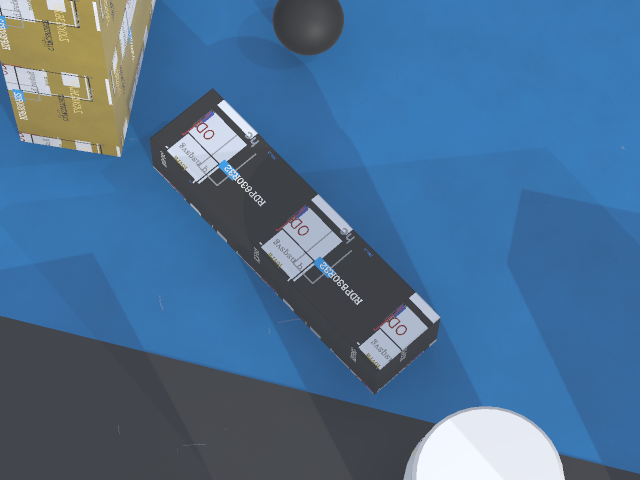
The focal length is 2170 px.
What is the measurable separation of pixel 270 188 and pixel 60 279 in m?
0.124

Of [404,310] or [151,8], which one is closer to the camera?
[404,310]

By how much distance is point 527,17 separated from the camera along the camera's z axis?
4.028ft

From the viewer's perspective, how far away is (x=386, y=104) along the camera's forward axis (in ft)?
3.953

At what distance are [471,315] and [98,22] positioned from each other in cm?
26.2

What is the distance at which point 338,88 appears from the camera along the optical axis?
1208 mm

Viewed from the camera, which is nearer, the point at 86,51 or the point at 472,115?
the point at 86,51

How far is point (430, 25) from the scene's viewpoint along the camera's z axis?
1.225 metres

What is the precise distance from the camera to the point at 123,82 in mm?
1156

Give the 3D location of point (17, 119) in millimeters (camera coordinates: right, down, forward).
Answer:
(-163, -65, 1166)

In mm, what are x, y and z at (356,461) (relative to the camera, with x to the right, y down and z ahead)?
(19, 115, 1124)

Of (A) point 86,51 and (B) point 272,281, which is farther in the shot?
(B) point 272,281

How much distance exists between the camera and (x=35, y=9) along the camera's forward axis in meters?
1.046

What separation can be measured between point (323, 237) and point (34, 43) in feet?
0.595

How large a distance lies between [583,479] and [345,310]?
15.1 cm

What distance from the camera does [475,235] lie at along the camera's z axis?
1.175 metres

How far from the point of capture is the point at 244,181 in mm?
1144
